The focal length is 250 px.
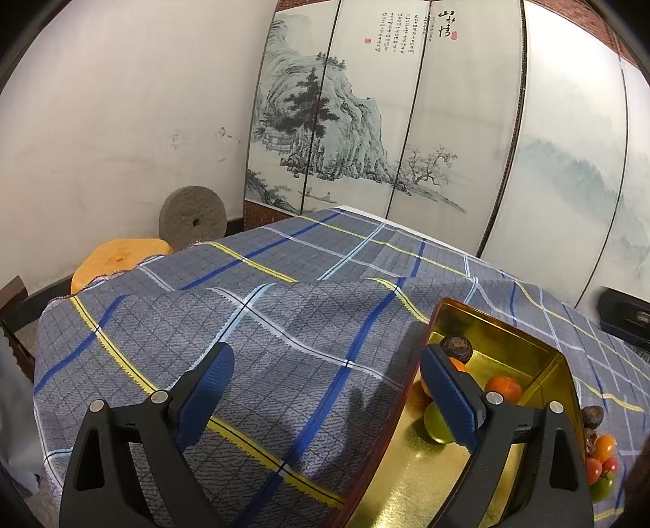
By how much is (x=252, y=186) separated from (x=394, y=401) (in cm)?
162.5

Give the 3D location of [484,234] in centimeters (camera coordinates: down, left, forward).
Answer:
(-14.5, -56.8, 75.6)

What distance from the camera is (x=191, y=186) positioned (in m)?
1.235

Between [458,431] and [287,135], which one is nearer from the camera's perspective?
[458,431]

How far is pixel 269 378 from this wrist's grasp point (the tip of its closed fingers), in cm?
7.0

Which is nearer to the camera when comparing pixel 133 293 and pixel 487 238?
pixel 133 293

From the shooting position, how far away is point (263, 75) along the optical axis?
115.4cm

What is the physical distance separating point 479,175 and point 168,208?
4.893ft

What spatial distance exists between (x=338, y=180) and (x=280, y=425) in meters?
1.229

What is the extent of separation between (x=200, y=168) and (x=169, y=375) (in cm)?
149.9

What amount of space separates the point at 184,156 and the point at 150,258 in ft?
4.101

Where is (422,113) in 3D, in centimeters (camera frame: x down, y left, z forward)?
(-69.2, -41.6, 85.0)

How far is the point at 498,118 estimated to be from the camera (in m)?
0.587

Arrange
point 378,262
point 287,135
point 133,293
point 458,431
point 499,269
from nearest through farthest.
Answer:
point 458,431 → point 133,293 → point 378,262 → point 499,269 → point 287,135

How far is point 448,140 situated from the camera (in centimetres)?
79.2

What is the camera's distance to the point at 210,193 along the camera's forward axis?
1.347 m

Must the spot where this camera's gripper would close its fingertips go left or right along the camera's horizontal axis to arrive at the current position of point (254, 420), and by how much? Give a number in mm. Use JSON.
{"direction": "left", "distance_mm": 41}

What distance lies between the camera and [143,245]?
1.918 ft

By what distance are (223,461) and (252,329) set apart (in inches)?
4.72

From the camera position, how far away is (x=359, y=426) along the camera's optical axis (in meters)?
0.146

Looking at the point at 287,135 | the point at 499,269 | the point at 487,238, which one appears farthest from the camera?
the point at 287,135

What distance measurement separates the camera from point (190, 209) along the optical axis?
1272 millimetres

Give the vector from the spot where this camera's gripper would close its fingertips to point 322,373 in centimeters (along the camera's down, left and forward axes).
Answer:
(4.1, 0.2, 5.2)

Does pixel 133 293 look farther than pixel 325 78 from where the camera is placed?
No

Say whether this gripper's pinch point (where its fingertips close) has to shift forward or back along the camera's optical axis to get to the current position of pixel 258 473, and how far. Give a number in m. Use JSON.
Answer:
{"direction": "back", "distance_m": 0.033}

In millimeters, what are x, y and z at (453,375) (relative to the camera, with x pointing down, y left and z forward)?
(39, -49, 82)

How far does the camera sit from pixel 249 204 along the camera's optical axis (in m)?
1.617
